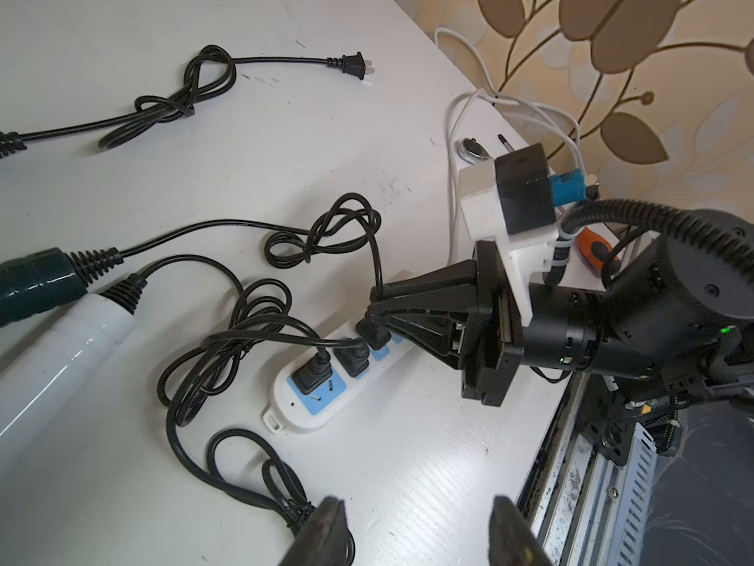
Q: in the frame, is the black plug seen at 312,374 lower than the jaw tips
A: No.
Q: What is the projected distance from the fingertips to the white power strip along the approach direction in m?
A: The remaining forward travel before the fingers are even with the white power strip is 0.145 m.
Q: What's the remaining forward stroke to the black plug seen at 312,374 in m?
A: Looking down the gripper's axis, the fingertips are behind the black plug seen at 312,374 by 0.162 m.
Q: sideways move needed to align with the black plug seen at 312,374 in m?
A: The left-right offset of the black plug seen at 312,374 with respect to the end effector is 0.081 m to the left.
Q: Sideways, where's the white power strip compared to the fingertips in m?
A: Compared with the fingertips, the white power strip sits off to the side by 0.090 m to the left.
